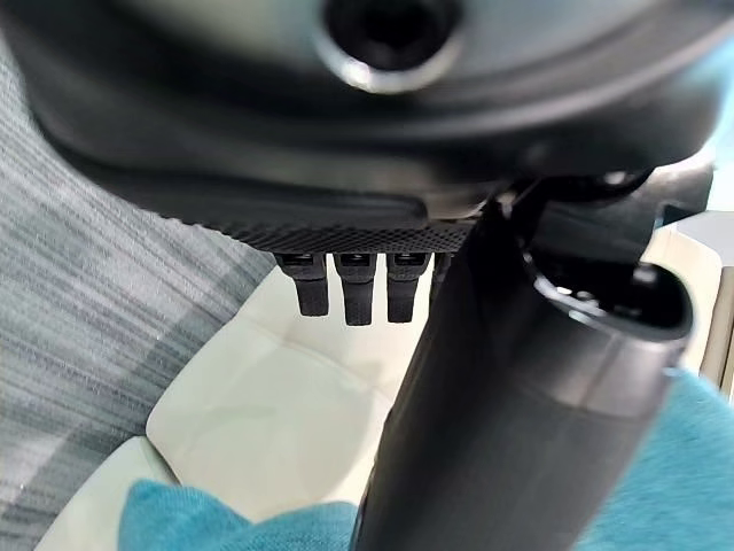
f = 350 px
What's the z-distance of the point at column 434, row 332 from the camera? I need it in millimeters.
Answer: I'd estimate 76 millimeters.
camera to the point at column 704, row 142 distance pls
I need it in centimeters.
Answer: Roughly 5.1 centimeters.
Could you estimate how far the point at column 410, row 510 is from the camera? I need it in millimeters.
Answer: It's roughly 79 millimeters from the lens.
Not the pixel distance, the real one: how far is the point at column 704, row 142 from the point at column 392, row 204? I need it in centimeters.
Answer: About 4.8 centimeters.
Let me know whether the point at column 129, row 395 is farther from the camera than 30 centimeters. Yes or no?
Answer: Yes.
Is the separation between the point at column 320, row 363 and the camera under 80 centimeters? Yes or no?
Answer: Yes.
